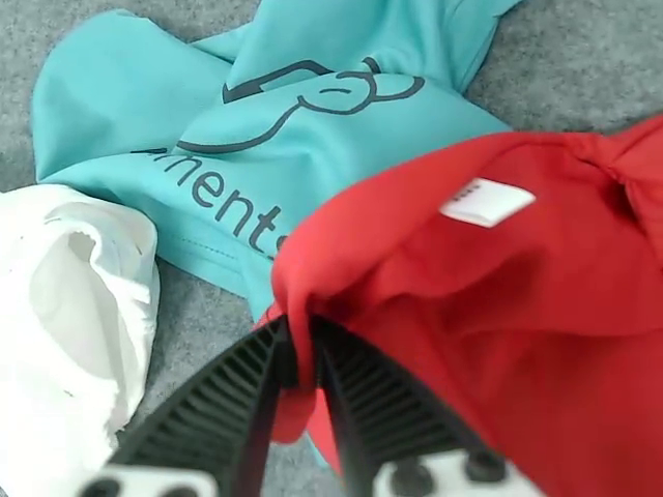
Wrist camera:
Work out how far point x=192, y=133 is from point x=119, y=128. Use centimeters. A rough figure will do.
5 cm
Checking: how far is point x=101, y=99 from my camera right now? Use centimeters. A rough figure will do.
21 cm
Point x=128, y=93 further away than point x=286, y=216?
yes
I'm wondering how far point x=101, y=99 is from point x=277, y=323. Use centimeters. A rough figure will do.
15 cm
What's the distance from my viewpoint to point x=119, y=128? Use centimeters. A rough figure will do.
22 cm
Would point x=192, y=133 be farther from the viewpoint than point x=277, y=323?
yes
